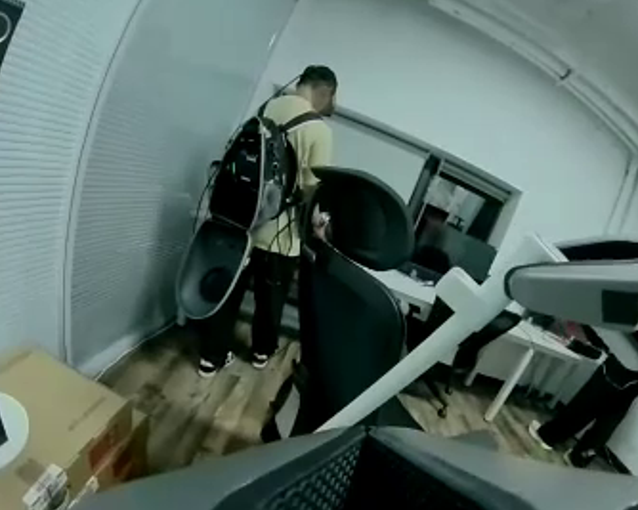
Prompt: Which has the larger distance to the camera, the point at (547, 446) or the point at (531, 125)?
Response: the point at (531, 125)

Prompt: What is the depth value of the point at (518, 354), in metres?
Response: 2.19 m

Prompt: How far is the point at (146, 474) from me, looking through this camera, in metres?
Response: 0.83 m

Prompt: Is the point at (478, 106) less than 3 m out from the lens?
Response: yes

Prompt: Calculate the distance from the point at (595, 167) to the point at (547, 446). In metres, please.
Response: 2.54 m

